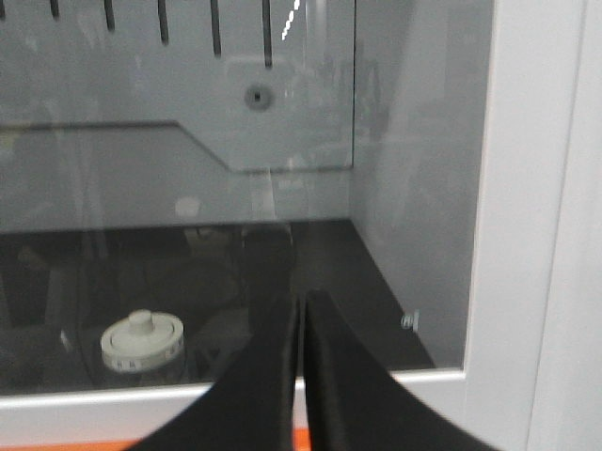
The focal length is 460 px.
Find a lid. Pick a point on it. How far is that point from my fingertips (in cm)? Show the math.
Where the fingertips would meet: at (303, 327), depth ~ 12.0 cm
Lid: at (143, 342), depth ~ 45.2 cm
Forward = object depth - fingertip depth = 45.2 - 12.0 = 33.2 cm
Right of the fingertips ~ -15.5 cm
Down from the fingertips ~ 9.7 cm
Straight-line distance = sqrt(forward**2 + right**2 + down**2) = sqrt(33.2**2 + (-15.5)**2 + 9.7**2) = 37.9 cm
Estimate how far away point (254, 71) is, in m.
0.91
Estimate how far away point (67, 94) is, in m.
0.90
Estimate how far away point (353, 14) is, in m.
0.90
